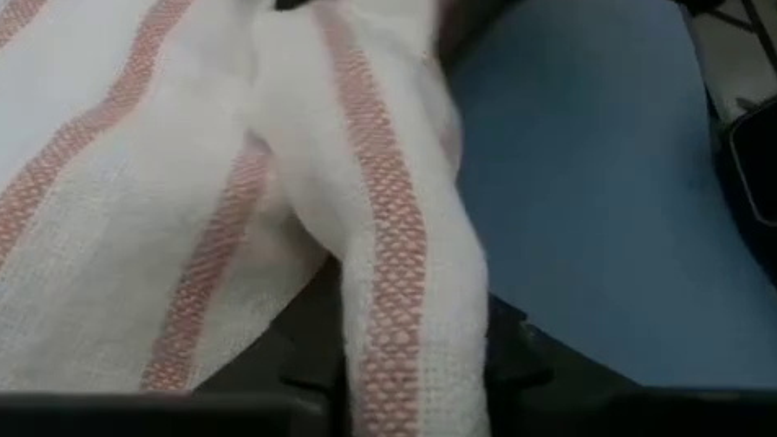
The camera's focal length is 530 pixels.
What's the distance from the claw tips to the towel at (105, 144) (centimetres)? Just the number.
6.0
